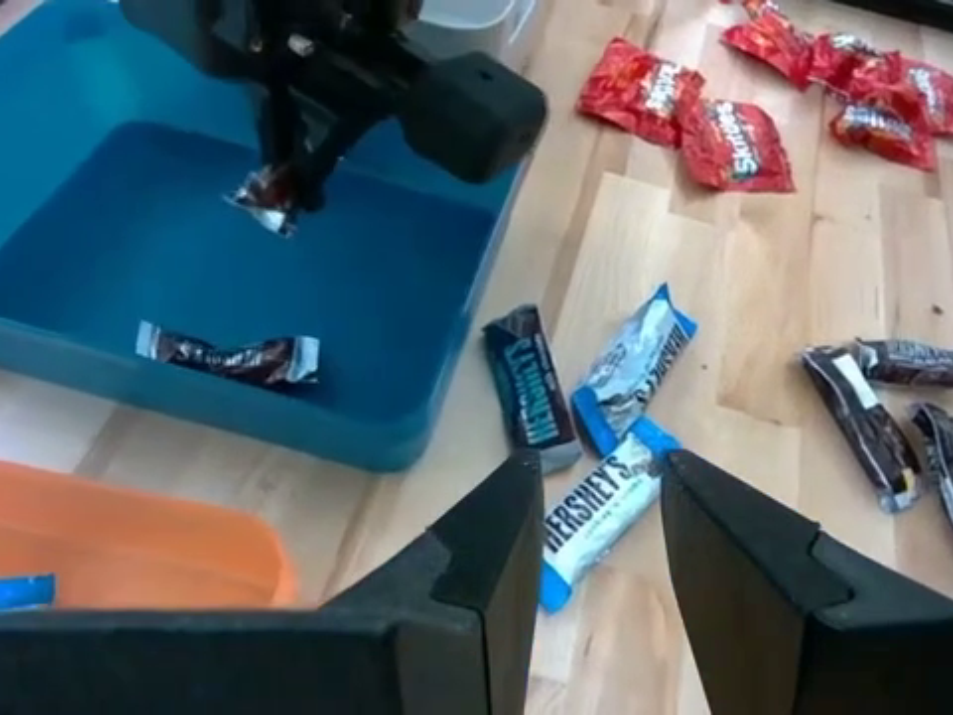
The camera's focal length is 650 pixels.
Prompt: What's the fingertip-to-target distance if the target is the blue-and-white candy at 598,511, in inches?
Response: 6.6 in

